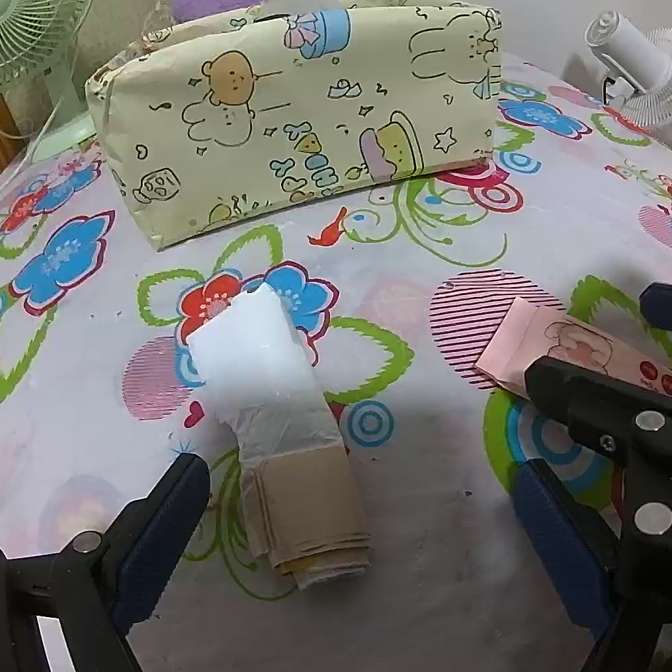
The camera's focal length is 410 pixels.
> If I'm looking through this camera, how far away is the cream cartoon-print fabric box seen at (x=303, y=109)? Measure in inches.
Around 6 inches.
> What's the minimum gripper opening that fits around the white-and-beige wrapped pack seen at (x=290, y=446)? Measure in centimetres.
It's about 3 centimetres across.
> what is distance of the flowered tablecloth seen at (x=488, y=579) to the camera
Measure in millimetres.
I'd estimate 98 millimetres.
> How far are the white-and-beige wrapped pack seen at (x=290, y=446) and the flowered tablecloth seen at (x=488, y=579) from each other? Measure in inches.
I'd say 3 inches.
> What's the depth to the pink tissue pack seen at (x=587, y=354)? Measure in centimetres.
Around 13 centimetres.
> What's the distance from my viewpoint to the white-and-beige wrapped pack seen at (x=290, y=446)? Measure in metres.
The white-and-beige wrapped pack seen at (x=290, y=446) sits about 0.11 metres away.
